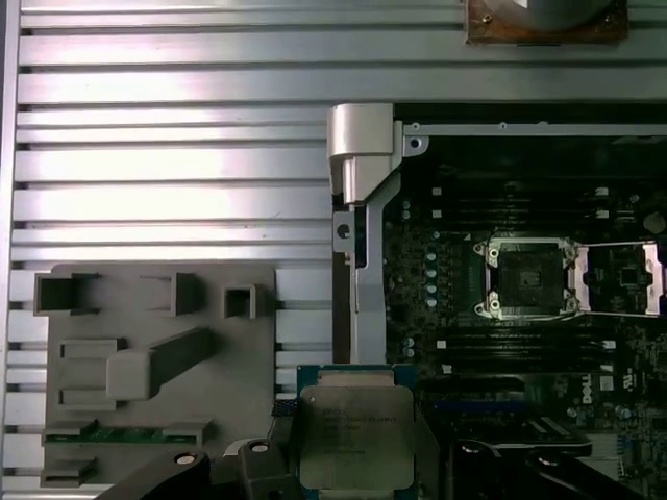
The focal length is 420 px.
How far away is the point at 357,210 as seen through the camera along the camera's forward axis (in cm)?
24.7

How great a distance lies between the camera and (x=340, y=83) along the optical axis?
0.411 metres

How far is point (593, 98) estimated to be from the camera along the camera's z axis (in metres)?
0.408

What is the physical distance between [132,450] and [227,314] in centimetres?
16.8

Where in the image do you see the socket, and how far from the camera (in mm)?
[528, 275], 374 mm

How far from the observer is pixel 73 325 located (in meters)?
0.394

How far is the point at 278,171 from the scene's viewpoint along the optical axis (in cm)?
40.7

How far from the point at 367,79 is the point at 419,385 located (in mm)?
299

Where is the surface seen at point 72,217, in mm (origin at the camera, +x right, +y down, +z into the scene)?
(-258, -37, 408)

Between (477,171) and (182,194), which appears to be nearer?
(477,171)

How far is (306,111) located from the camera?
410 millimetres

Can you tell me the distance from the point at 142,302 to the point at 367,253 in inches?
10.09

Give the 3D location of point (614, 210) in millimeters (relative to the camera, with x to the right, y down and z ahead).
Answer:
(262, -40, 378)

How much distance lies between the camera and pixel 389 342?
1.225 ft

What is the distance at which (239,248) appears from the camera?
40.3 cm

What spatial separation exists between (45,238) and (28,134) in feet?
0.351

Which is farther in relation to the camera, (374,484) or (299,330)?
(299,330)

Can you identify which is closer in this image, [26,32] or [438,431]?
[438,431]
